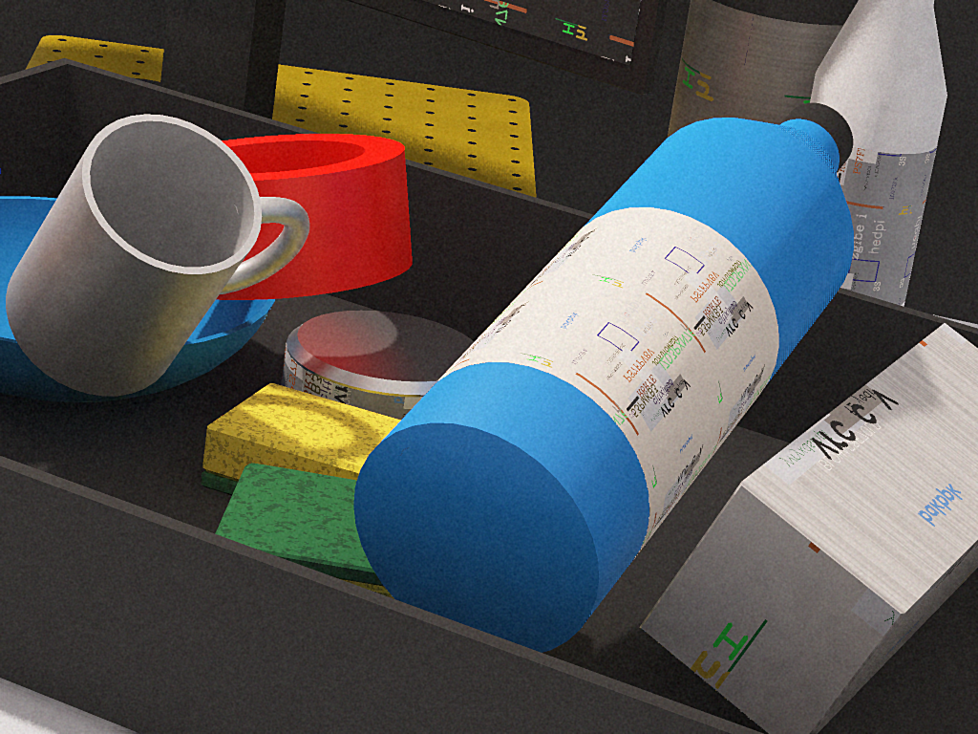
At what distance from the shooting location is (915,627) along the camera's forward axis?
106.4 cm

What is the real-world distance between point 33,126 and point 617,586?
424 mm

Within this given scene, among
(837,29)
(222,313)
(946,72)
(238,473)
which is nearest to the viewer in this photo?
(238,473)

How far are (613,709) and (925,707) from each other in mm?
214

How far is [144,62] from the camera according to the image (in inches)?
65.08

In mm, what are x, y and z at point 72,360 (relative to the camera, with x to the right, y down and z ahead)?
(-157, -2, 1088)

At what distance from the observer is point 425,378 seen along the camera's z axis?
3.805 ft

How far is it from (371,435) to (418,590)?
179 millimetres

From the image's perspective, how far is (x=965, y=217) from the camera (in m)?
1.72

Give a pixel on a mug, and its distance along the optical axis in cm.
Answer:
(127, 296), 105.2 cm

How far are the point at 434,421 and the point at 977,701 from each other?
10.02 inches

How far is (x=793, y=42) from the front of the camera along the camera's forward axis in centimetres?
132.1

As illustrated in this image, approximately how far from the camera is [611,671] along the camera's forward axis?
1.02 m

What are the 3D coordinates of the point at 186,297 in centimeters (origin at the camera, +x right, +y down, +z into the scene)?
(-11.1, -2.5, 105.6)

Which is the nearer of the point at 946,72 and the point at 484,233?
the point at 484,233

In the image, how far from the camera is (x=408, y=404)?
3.786ft

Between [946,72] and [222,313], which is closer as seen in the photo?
[222,313]

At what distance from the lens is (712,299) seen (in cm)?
99.2
